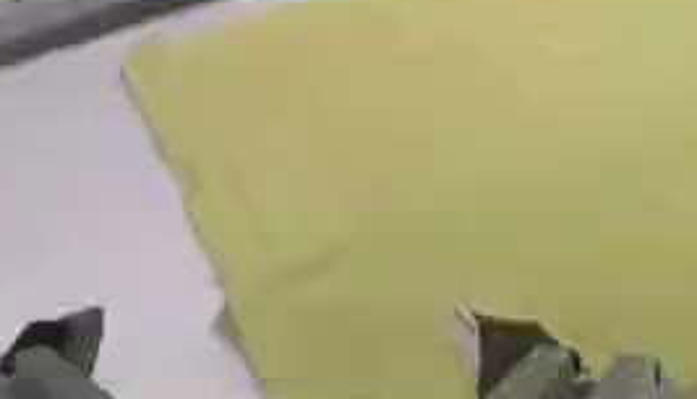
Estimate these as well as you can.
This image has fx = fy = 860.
Along the depth axis, pixel 155,87 lies beyond pixel 606,92 by eleven centimetres.
Checking pixel 552,87 against pixel 58,123, the one with less depth is pixel 552,87.
Pixel 614,222 lies at roughly thirty-three centimetres from the camera.
Out of pixel 272,340 and pixel 202,181, closest to the camera is pixel 272,340.
